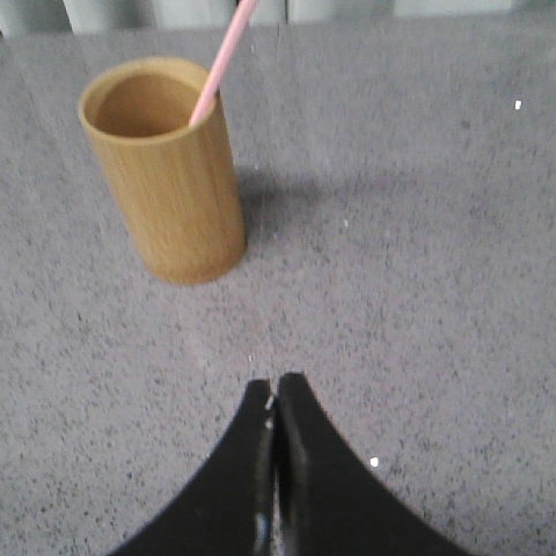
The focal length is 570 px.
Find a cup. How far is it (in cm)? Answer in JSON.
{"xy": [167, 168], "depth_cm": 31.1}
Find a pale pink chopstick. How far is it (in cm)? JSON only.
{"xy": [228, 39], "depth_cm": 29.1}
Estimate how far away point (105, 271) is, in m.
0.41
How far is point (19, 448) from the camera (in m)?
0.33
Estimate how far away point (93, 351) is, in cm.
37.0
